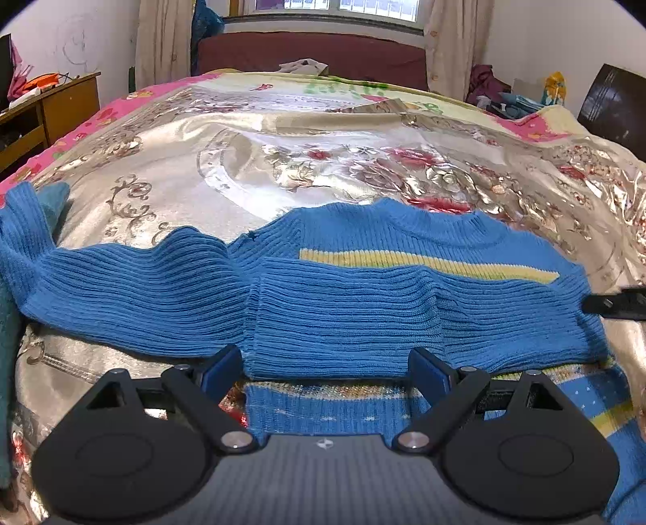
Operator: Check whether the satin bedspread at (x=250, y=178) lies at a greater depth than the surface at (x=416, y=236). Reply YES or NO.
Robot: YES.
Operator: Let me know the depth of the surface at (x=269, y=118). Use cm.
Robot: 46.9
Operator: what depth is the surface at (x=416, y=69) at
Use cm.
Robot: 156.0
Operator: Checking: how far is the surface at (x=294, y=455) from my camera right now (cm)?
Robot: 5.5
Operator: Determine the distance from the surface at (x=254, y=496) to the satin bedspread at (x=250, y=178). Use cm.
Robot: 32.6
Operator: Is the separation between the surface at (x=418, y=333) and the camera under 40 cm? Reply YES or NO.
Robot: YES.
